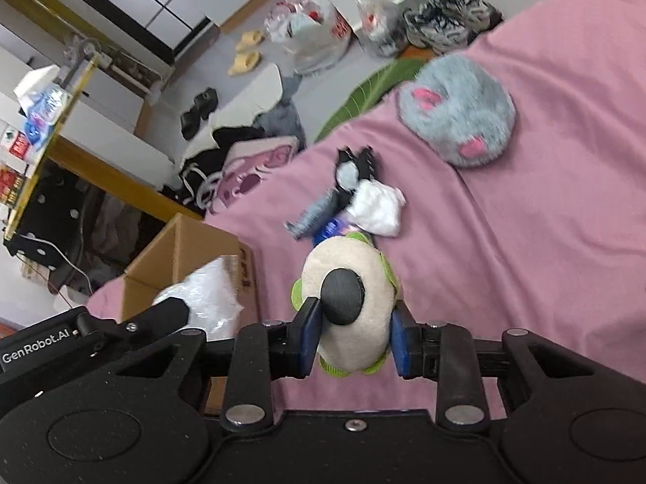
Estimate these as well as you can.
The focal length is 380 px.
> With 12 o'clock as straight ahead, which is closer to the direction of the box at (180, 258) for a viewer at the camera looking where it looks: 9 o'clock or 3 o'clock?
9 o'clock
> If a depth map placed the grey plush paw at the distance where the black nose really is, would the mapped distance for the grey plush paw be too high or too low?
Too low
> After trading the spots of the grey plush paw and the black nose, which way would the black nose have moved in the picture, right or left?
Right
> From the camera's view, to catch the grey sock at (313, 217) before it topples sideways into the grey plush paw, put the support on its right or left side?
Right
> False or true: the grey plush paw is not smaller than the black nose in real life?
True
